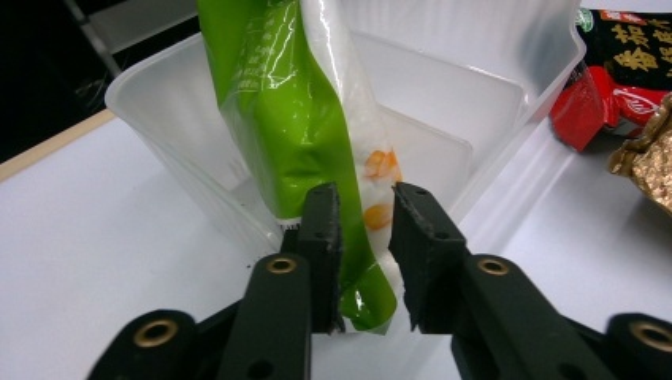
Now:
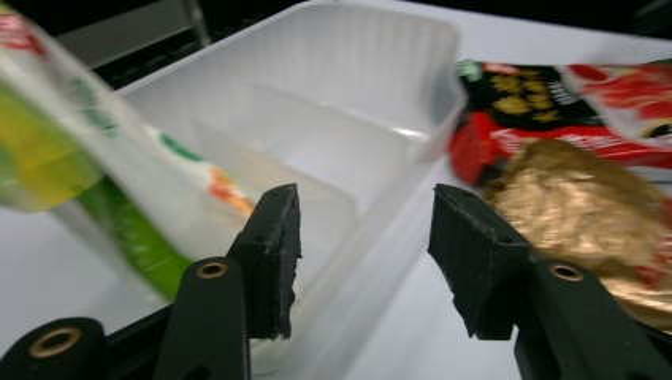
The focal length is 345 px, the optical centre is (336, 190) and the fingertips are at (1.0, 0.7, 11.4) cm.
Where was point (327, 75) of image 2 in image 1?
[413, 27]
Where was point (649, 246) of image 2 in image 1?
out of view
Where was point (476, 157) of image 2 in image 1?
[593, 117]
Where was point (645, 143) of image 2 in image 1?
out of view
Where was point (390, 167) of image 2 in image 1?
[503, 117]
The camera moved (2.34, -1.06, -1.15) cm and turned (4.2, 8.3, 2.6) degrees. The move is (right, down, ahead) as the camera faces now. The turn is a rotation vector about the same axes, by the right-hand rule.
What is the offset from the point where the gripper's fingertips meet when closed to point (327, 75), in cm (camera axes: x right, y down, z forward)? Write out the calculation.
In image 1: (413, 27)
Lens distortion: small
Corrected for the turn = (413, 27) rotated by (-4.2, -8.3, -2.6) degrees = (354, 58)
Disparity in x = 354 − 327 = 27 px
Pixels from centre = 354 − 336 = 18 px
Depth = (focal length × move right − pixels from centre × move ahead) ÷ disparity = (345 × 2.34 − 18 × (-1.15)) ÷ 27 = (807.3 − (-20.7)) ÷ 27 = 828 ÷ 27 = 30.7 cm
Right of the camera = (x − centre x) × depth ÷ focal length = (327 − 336) × 30.7 ÷ 345 = -0.8 cm
Down from the camera = (y − centre y) × depth ÷ focal length = (75 − 190) × 30.7 ÷ 345 = -10.2 cm
From the fingertips = (right, down, depth) − fingertips = (-0.8, -10.2, 30.7) − (1.0, 0.7, 11.4) = (-1.8, -10.9, 19.3) cm
Between the fingers? no
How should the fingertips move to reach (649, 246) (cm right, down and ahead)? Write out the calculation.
In image 1: out of view, so can't triangulate
Depth ≈ 17.4 cm
Right of the camera = (x − centre x) × depth ÷ focal length = (649 − 336) × 17.4 ÷ 345 = 15.8 cm
Down from the camera = (y − centre y) × depth ÷ focal length = (246 − 190) × 17.4 ÷ 345 = 2.8 cm
From the fingertips = (right, down, depth) − fingertips = (15.8, 2.8, 17.4) − (1.0, 0.7, 11.4) = (14.8, 2.1, 6.0) cm
Between the fingers? no
